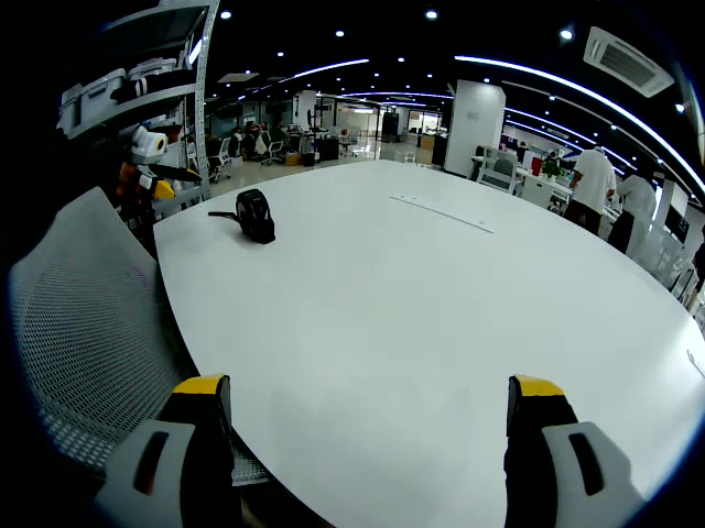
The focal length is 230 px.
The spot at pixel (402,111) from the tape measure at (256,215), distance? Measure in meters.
6.599 m.
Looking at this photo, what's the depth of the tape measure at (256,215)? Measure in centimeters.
36.9 cm.
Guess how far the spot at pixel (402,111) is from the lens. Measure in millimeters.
5243 mm.
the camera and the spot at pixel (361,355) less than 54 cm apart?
Yes.
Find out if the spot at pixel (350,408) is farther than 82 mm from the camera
Yes.
